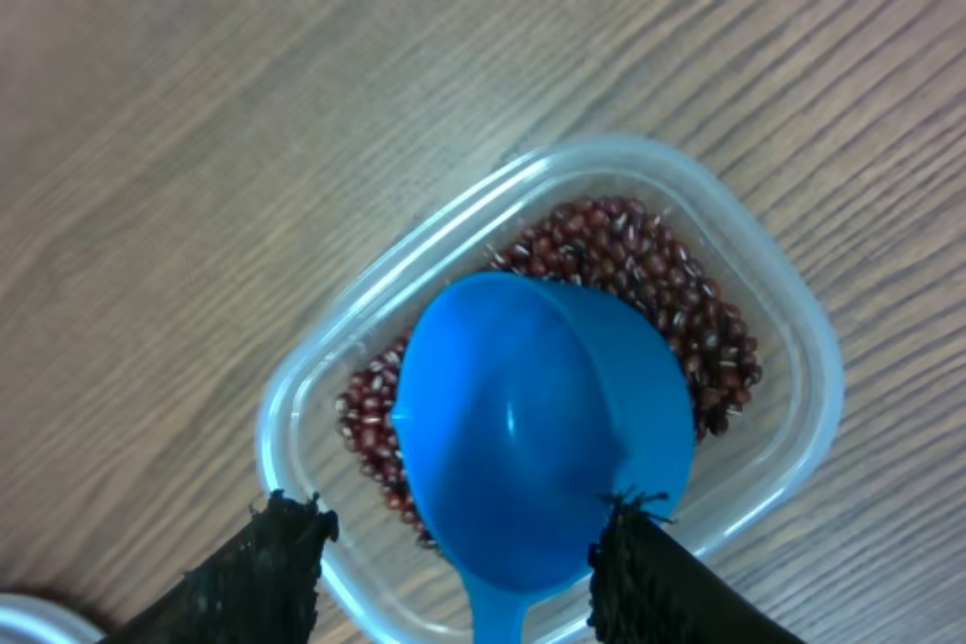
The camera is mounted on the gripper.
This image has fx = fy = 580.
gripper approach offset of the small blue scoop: 3.4 inches.
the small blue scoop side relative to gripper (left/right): Right.
